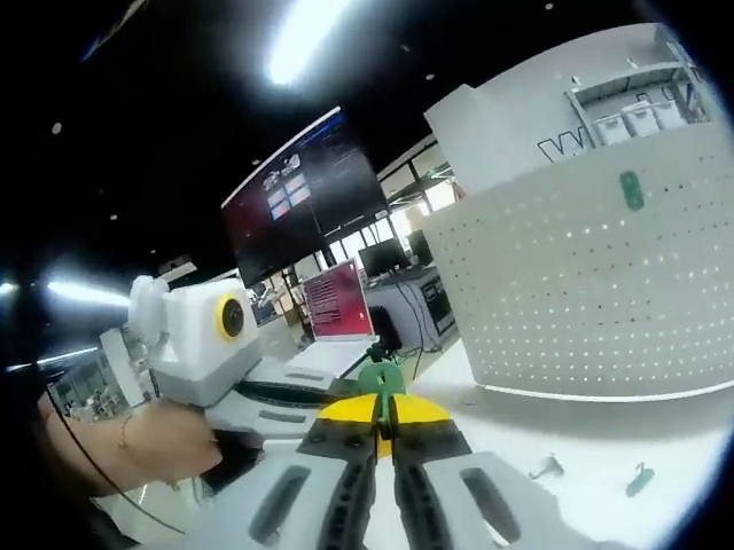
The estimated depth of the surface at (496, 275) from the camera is 13.5 inches.
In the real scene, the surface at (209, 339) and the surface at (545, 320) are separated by 15.2 inches, point to point.
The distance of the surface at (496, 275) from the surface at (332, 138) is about 21.1 inches.
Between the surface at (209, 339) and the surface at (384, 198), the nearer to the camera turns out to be the surface at (209, 339).
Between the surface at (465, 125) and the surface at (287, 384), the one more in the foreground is the surface at (287, 384).
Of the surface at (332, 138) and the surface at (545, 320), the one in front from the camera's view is the surface at (545, 320).
